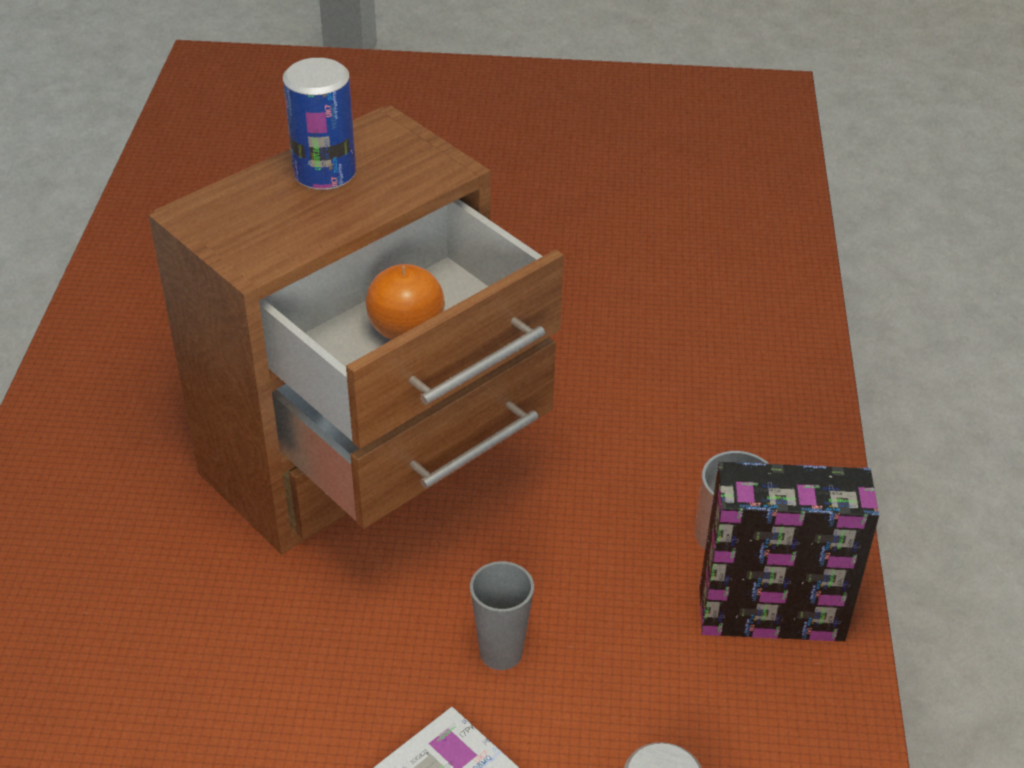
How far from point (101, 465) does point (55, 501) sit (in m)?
0.07

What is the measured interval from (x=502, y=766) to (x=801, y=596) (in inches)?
14.27

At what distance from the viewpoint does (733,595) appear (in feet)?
5.06

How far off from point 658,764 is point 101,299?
105.2 cm

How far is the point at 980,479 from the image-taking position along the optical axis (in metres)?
2.68

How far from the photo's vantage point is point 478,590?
151.9 cm

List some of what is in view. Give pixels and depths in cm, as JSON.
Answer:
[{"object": "can", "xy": [320, 123], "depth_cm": 147.4}, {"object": "cup", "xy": [501, 625], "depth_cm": 148.9}]

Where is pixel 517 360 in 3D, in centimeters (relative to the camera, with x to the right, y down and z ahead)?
(0.6, -2.5, 155.1)

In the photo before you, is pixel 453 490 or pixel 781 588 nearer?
pixel 781 588

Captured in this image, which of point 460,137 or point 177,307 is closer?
point 177,307

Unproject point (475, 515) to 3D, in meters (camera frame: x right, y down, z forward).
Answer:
(-0.042, 0.153, 1.713)

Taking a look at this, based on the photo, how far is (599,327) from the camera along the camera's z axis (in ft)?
6.43

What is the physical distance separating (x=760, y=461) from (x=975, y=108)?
2254 millimetres

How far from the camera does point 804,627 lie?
5.155ft

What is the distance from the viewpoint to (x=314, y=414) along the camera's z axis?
1.63 meters

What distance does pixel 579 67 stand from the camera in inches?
96.31

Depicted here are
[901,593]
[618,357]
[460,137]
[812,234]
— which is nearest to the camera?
[618,357]

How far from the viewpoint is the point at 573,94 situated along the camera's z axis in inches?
93.89
